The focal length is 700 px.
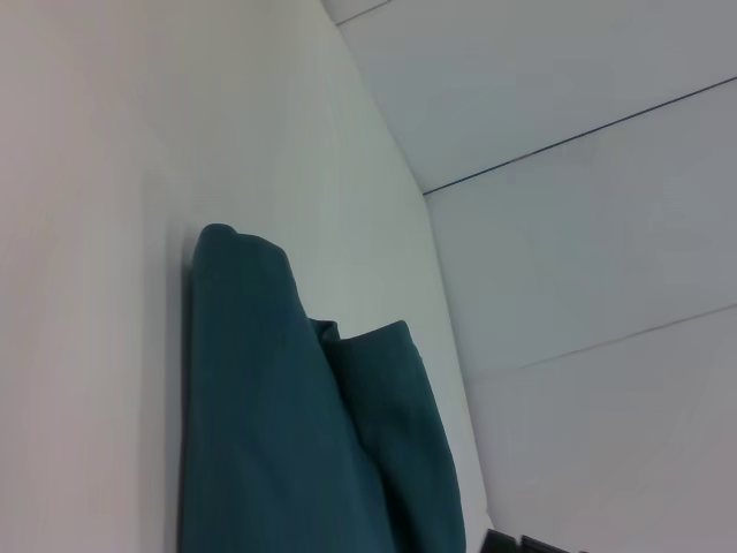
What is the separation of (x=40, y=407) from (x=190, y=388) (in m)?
0.089

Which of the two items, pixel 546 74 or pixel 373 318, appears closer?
pixel 373 318

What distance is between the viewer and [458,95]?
104.4 cm

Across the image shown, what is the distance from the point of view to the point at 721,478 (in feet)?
2.631

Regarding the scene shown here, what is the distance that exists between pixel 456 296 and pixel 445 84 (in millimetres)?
319

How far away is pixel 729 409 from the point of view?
85.2cm

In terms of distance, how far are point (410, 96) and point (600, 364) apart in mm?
466

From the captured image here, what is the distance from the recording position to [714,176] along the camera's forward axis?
1.016m

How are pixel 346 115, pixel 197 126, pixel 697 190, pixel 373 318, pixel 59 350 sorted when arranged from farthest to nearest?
pixel 697 190 → pixel 346 115 → pixel 373 318 → pixel 197 126 → pixel 59 350

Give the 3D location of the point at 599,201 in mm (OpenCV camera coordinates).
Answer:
(362, -121, 1072)

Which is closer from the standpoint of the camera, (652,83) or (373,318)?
(373,318)

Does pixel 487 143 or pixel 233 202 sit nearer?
pixel 233 202

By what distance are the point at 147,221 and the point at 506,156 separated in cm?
89.9

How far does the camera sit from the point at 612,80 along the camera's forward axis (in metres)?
1.050

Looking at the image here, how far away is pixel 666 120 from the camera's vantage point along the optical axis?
1085mm

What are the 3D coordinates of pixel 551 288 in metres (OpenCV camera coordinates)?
(0.280, 0.012, 1.035)

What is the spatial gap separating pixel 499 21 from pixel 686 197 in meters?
0.369

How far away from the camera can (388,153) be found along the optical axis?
1.022m

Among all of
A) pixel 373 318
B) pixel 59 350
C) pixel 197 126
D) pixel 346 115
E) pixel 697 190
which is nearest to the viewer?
pixel 59 350

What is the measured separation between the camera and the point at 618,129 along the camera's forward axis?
111.1 cm

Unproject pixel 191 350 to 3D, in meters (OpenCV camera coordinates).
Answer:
(-0.079, 0.033, 0.329)

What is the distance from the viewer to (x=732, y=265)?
0.945 m

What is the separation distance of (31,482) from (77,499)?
0.069 ft
